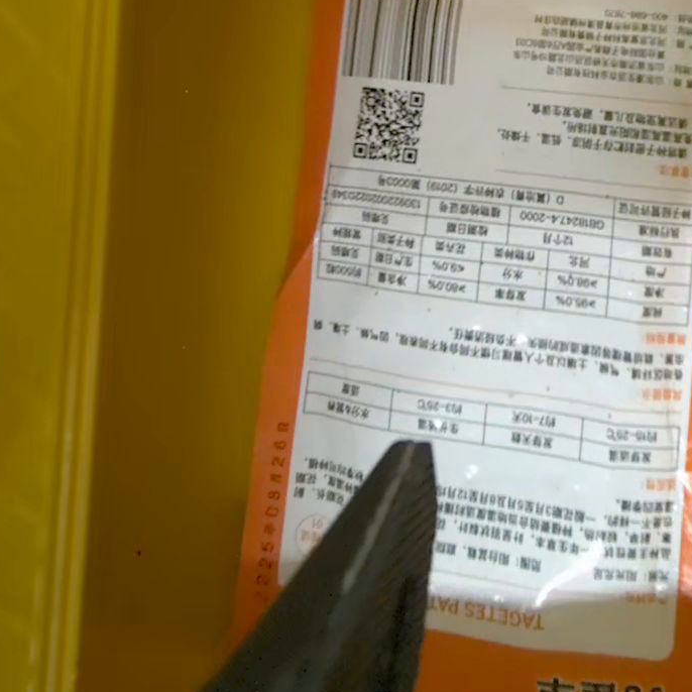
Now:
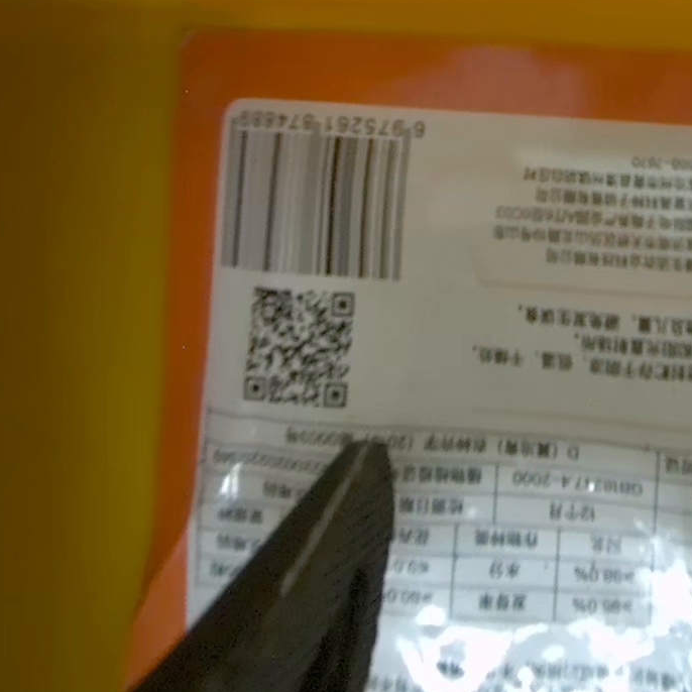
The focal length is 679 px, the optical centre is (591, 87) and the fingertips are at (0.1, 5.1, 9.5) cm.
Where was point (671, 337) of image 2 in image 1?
[625, 125]
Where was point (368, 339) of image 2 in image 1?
[432, 121]
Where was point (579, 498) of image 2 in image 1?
[563, 230]
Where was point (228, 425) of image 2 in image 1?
[342, 174]
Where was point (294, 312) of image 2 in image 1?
[386, 102]
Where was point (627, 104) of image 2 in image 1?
out of view
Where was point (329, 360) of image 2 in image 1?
[407, 133]
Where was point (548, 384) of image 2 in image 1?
[545, 154]
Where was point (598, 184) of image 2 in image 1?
[582, 26]
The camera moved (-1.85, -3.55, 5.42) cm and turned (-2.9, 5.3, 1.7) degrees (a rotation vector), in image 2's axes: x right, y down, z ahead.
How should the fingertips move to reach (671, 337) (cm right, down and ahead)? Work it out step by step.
Match in image 1: (625, 125)
Lens distortion: small
Without the rotation = (625, 125) rotated by (2.9, -5.3, -1.7) degrees = (563, 90)
Parallax in y = 90 - 337 = -247 px
Pixels from centre = 90 - 87 = 3 px
Depth = (focal length * move down - pixels from centre * move ahead) / parallax = (679 * (-3.55) - 3 * 5.42) / (-247) = (-2410.45 - 16.26) / (-247) = -2426.71 / (-247) = 9.8 cm
Right of the camera ~ 1.2 cm
Down from the camera ~ 3.4 cm
Offset = (right, down, depth) - fingertips = (1.2, 3.4, 9.8) - (0.1, 5.1, 9.5) = (1.1, -1.7, 0.3) cm
Between the fingers? maybe
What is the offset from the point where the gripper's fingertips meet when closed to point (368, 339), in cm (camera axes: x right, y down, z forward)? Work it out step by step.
Match in image 1: (432, 121)
Lens distortion: small
Without the rotation = (432, 121) rotated by (2.9, -5.3, -1.7) degrees = (365, 93)
Parallax in y = 93 - 339 = -246 px
Pixels from centre = 93 - 87 = 6 px
Depth = (focal length * move down - pixels from centre * move ahead) / parallax = (679 * (-3.55) - 6 * 5.42) / (-246) = (-2410.45 - 32.52) / (-246) = -2442.97 / (-246) = 9.9 cm
Right of the camera ~ -3.3 cm
Down from the camera ~ 3.4 cm
Offset = (right, down, depth) - fingertips = (-3.3, 3.4, 9.9) - (0.1, 5.1, 9.5) = (-3.4, -1.7, 0.4) cm
Between the fingers? maybe
